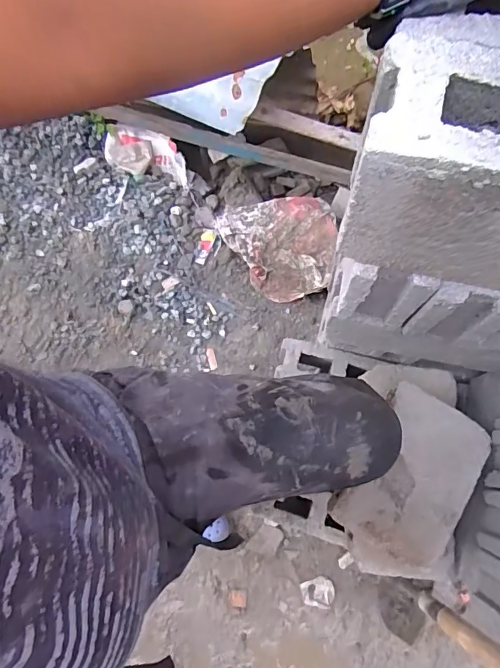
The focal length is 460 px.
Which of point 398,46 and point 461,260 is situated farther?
point 461,260

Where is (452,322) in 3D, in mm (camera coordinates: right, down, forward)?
(267, -15, 571)

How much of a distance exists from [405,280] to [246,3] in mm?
321

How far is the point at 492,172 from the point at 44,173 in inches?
58.25

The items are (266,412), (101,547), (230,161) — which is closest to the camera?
(101,547)

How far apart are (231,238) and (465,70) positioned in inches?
41.70

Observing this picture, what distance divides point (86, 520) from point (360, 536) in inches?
22.81

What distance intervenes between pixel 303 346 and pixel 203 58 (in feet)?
2.697

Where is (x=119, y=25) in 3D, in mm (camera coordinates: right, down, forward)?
(-64, -156, 239)

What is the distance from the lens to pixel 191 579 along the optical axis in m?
1.335

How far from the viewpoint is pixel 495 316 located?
0.487 m

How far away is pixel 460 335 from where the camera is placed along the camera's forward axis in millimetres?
596

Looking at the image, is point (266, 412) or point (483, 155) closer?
point (483, 155)

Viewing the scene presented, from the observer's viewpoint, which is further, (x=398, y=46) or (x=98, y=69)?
(x=398, y=46)

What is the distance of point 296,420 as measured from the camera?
54.1 centimetres

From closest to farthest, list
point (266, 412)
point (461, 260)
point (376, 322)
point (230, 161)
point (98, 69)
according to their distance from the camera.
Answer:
point (98, 69)
point (461, 260)
point (266, 412)
point (376, 322)
point (230, 161)

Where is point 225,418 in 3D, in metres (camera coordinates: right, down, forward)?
(-0.022, 0.098, 0.534)

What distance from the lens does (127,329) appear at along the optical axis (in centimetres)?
146.0

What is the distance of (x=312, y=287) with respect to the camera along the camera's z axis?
4.626 feet

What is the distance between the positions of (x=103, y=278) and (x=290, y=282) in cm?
57.9

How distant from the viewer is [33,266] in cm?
151.3

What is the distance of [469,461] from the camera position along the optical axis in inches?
29.77

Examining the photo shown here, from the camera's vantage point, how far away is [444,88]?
304 millimetres
